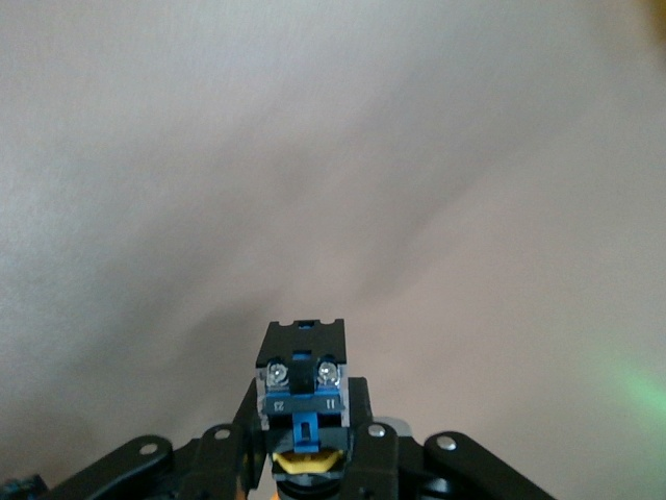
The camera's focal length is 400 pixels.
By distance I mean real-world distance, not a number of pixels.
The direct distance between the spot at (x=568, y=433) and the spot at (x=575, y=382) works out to 0.06 m.
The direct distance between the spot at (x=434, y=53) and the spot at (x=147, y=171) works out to 0.16 m.
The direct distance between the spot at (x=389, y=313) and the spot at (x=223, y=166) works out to 0.14 m.
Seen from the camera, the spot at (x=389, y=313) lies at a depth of 0.27 m.
